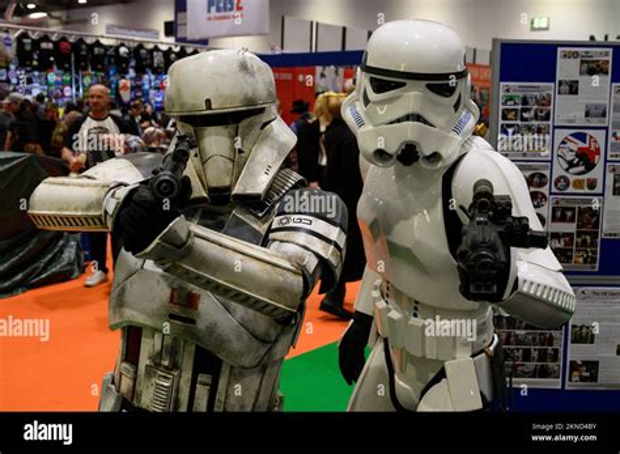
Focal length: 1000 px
Of the black blaster rifle seen at column 491, row 244 and the white stormtrooper helmet seen at column 229, row 121, the camera is farther from the white stormtrooper helmet.
Comparing the white stormtrooper armor seen at column 429, row 229 and the black glove seen at column 148, row 216, the smaller distance from the camera belongs to the black glove.
In the real scene, the white stormtrooper helmet seen at column 229, row 121 and the black glove seen at column 148, row 216 are separated by 0.40 metres, point to point.
